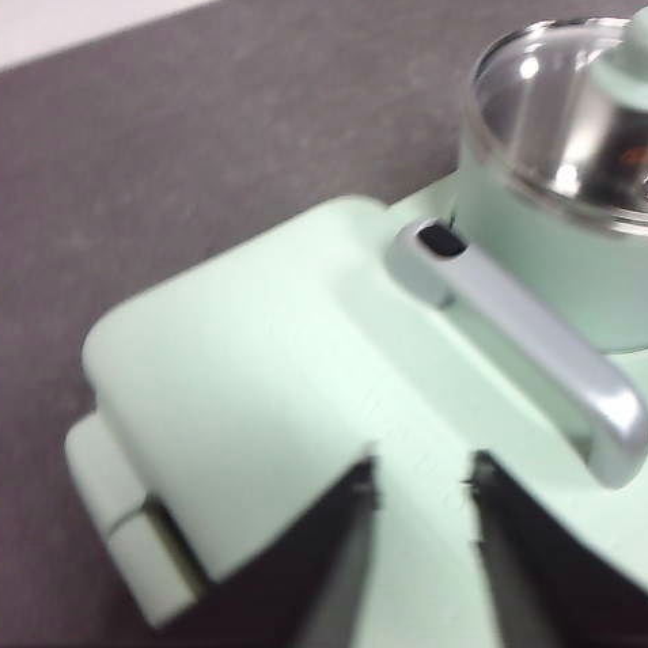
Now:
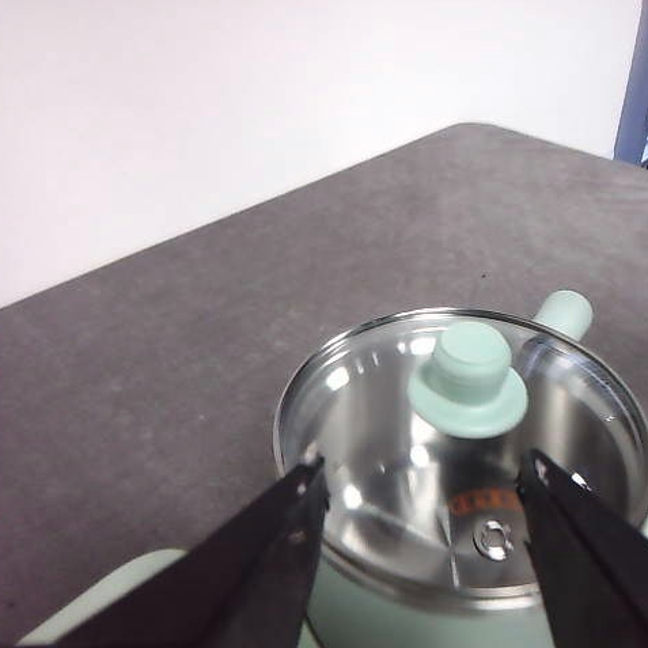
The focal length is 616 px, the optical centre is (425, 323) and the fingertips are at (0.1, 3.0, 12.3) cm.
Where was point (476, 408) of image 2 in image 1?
out of view
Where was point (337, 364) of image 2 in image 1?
[531, 54]
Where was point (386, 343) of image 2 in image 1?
[570, 46]
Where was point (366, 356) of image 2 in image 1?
[550, 56]
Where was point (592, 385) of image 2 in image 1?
out of view
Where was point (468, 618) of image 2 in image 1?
[615, 240]
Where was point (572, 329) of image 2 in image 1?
out of view
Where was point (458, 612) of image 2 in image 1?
[612, 231]
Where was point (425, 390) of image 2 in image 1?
[609, 69]
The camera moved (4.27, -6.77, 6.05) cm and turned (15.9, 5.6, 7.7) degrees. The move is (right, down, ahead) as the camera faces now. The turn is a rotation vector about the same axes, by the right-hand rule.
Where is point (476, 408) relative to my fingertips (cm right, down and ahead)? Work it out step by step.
Match in image 1: out of view, so can't triangulate
Depth by eye ≈ 24.3 cm
Right of the camera = (x − centre x) × depth ÷ focal length = (476 − 425) × 24.3 ÷ 616 = 2.0 cm
Down from the camera = (y − centre y) × depth ÷ focal length = (408 − 323) × 24.3 ÷ 616 = 3.4 cm
Offset = (right, down, depth) − fingertips = (2.0, 3.4, 24.3) − (0.1, 3.0, 12.3) = (1.9, 0.4, 12.0) cm
If I closed now, would that point be between the fingertips? no
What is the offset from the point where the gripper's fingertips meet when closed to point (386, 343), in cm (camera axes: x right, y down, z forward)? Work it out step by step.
Match in image 1: (570, 46)
Lens distortion: small
With the camera's turn undone = (570, 46) rotated by (-15.9, -5.6, -7.7) degrees = (475, 224)
Parallax in y = 224 − 343 = -119 px
Pixels from centre = 224 − 323 = -99 px
Depth = (focal length × move down − pixels from centre × move ahead) ÷ parallax = (616 × (-6.77) − (-99) × 6.05) ÷ (-119) = (-4170.32 − (-598.95)) ÷ (-119) = -3571.37 ÷ (-119) = 30.0 cm
Right of the camera = (x − centre x) × depth ÷ focal length = (386 − 425) × 30.0 ÷ 616 = -1.9 cm
Down from the camera = (y − centre y) × depth ÷ focal length = (343 − 323) × 30.0 ÷ 616 = 1.0 cm
Offset = (right, down, depth) − fingertips = (-1.9, 1.0, 30.0) − (0.1, 3.0, 12.3) = (-2.0, -2.0, 17.7) cm
If I closed now, would that point be between the fingertips? no
